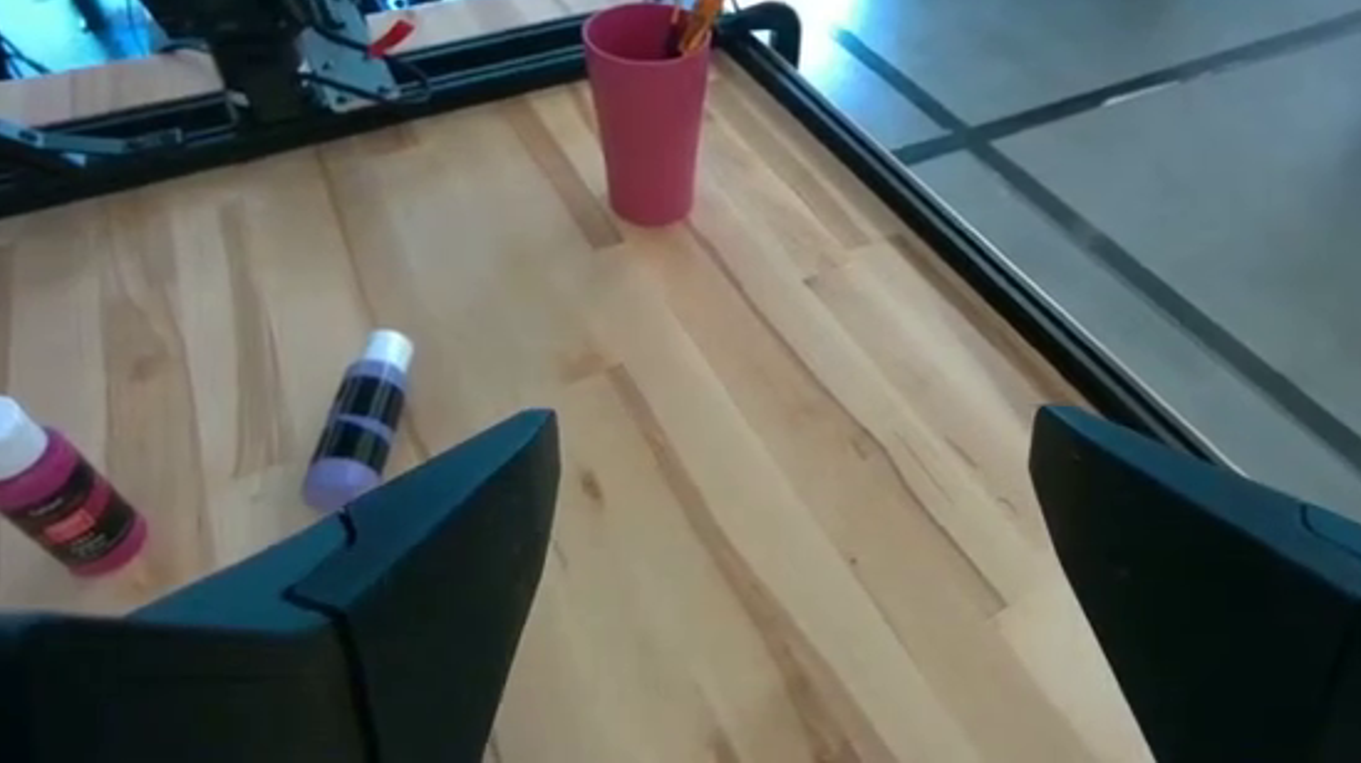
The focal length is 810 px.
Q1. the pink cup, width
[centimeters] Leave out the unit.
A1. 6.2

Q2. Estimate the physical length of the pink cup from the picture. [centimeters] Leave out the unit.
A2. 14.0

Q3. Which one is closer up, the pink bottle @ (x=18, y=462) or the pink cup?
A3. pink bottle

